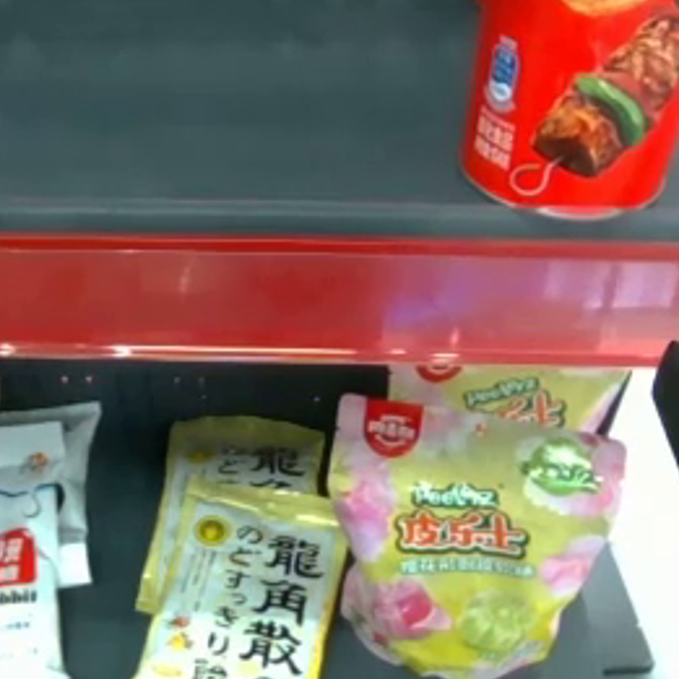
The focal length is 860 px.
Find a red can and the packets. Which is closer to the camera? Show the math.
Red can: pixel (599, 63), depth ~ 23.0 cm
Packets: pixel (482, 558), depth ~ 54.5 cm
Comparison: 23.0 < 54.5
Closer to the camera: red can
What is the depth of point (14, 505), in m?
0.660
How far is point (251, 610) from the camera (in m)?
0.624
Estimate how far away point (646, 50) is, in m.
0.227
